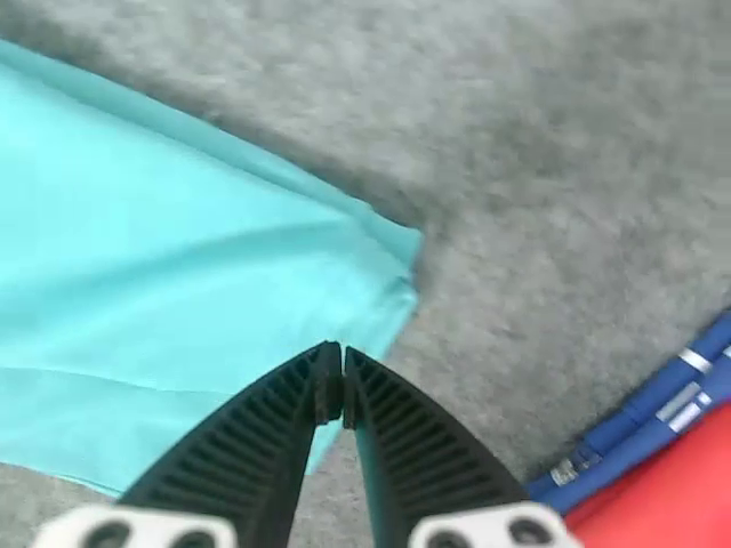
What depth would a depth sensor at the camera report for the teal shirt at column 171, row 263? about 176 mm
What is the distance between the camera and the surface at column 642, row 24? about 162 mm
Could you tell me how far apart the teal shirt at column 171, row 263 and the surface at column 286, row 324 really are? about 44 mm
